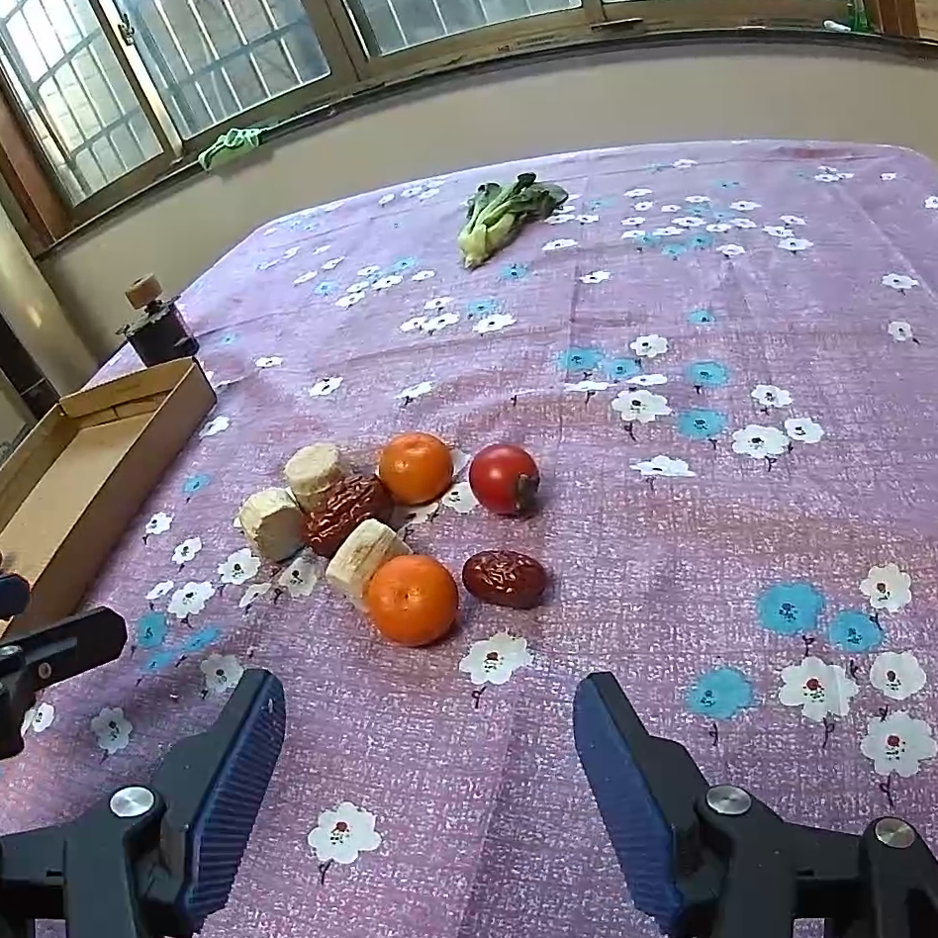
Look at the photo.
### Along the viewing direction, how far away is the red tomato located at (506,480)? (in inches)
9.7

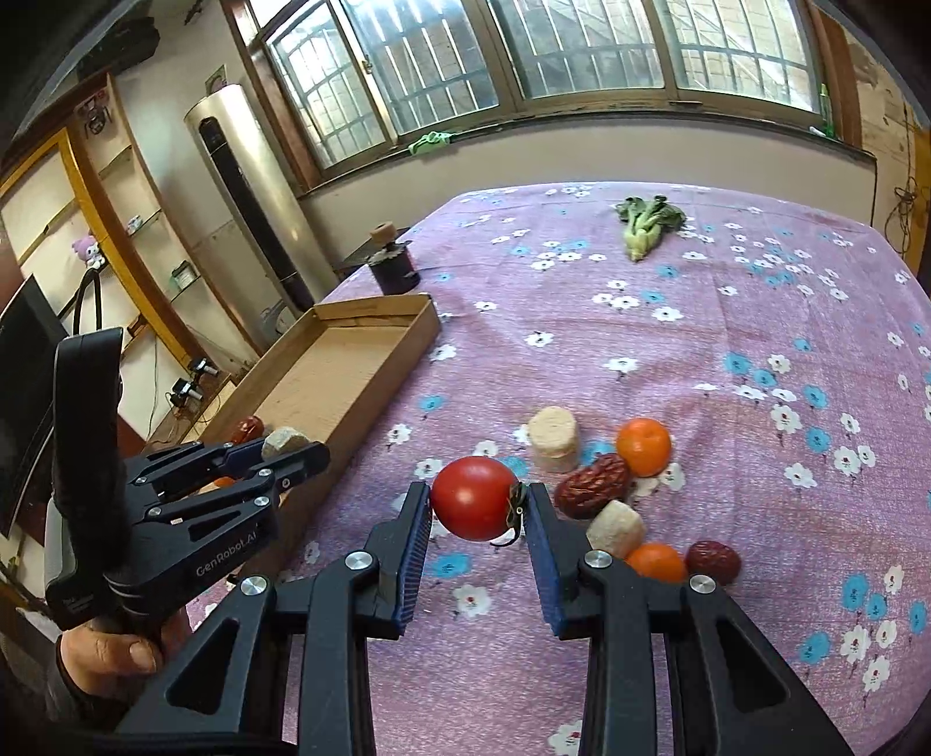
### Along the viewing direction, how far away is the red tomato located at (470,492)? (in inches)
4.2

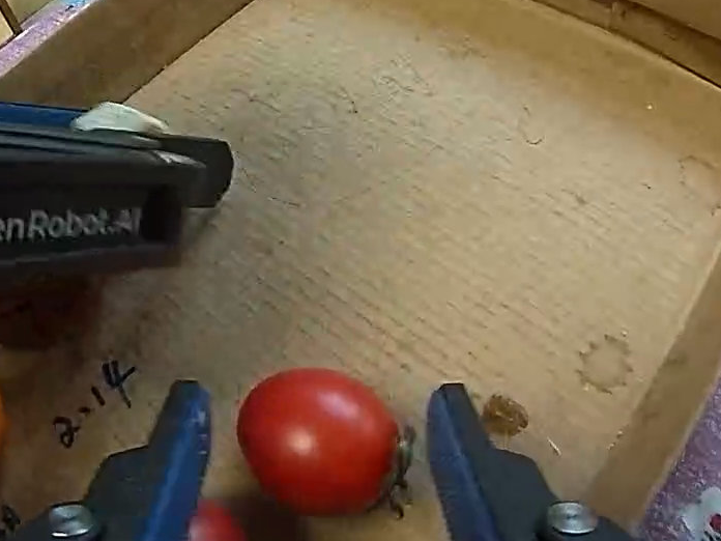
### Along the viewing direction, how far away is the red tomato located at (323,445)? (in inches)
4.4

